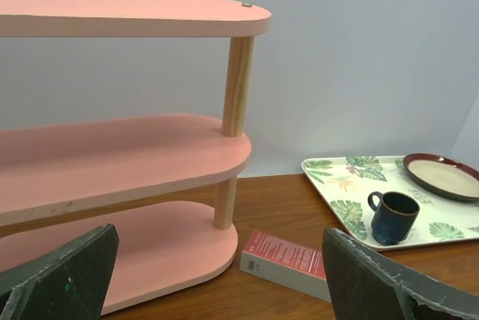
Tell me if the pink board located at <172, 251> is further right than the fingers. no
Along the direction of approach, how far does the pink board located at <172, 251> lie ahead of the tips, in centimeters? 18.8
